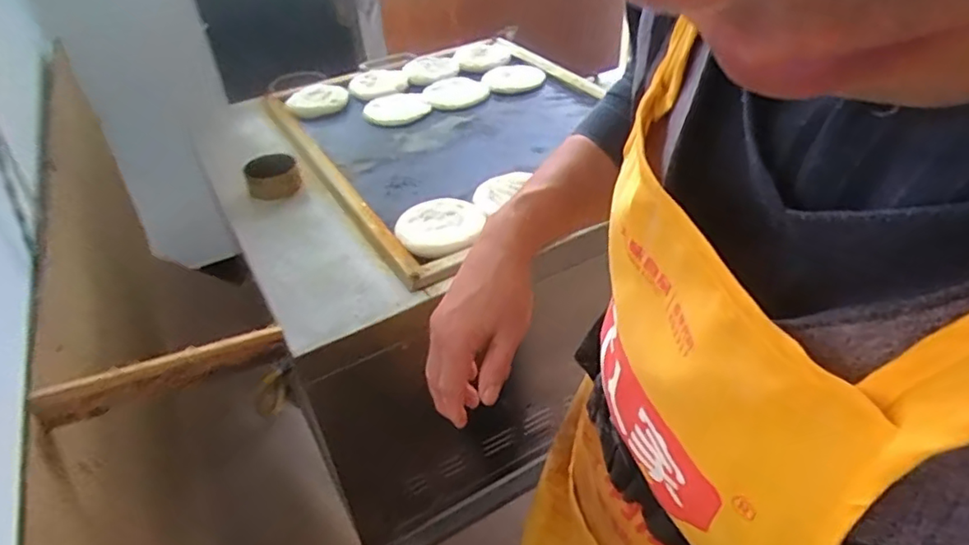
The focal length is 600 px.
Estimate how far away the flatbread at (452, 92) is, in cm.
127.7
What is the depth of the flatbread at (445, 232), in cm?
87.9
